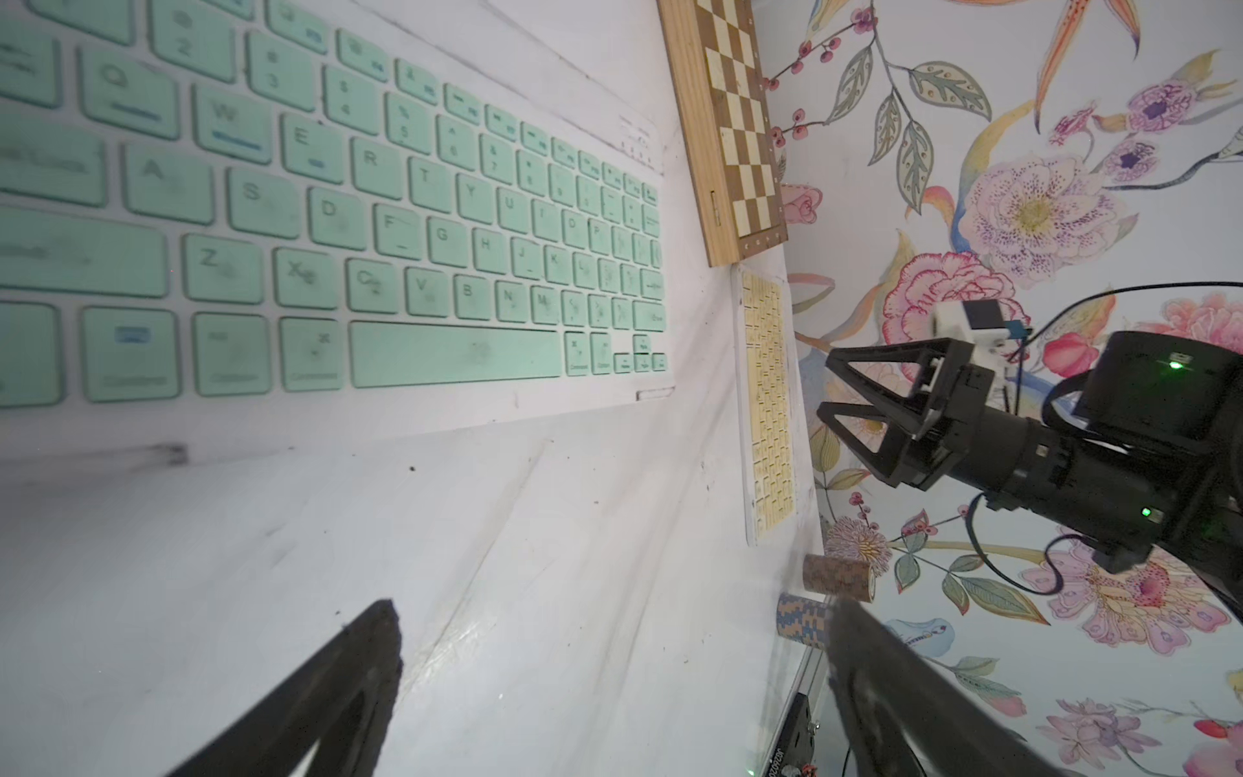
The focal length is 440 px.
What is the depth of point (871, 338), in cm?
54.7
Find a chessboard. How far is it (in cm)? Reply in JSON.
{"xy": [709, 28], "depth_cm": 32.1}
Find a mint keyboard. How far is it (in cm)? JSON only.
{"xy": [278, 217], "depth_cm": 11.1}
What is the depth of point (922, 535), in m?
0.565
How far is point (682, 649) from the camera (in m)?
0.304
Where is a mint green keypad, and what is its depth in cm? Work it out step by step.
Pixel: (222, 265)
Endpoints: (221, 302), (224, 239)
Size in pixels = sqrt((224 - 221)^2 + (302 - 239)^2) = 63 px
True size: about 1.4 cm
Depth = focal length * true size / size in pixels = 440 * 1.4 / 63 = 9.8 cm
